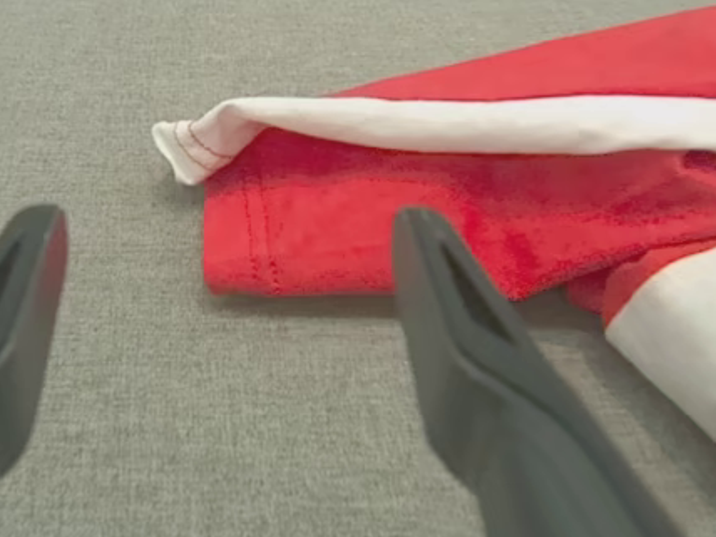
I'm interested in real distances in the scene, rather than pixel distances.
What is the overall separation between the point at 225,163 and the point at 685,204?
116 mm

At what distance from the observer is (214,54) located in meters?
0.31

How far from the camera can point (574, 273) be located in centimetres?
20.9

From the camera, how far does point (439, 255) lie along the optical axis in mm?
103

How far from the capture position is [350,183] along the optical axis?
0.724 feet

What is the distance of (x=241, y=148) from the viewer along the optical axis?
0.23 metres

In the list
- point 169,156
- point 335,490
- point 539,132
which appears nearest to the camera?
point 335,490

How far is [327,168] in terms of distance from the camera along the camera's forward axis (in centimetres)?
22.5

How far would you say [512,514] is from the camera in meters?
0.08

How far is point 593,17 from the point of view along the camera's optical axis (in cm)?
37.2

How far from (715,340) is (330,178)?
96mm

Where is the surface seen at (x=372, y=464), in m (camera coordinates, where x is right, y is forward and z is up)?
(0.003, 0.191, -0.043)

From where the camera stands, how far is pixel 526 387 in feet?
0.28

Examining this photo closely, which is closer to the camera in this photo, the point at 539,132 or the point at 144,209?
the point at 539,132

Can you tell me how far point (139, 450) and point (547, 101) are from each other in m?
0.13

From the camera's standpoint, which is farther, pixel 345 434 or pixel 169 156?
pixel 169 156

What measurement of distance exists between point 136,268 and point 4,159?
0.07 metres

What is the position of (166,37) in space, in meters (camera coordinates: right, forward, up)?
(-0.076, 0.317, 0.094)

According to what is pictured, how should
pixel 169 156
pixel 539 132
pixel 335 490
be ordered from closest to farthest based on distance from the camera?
1. pixel 335 490
2. pixel 539 132
3. pixel 169 156

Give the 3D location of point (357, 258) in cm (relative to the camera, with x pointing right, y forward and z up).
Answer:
(0.0, 21.0, 0.3)

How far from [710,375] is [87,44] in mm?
240

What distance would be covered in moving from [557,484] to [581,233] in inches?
5.41
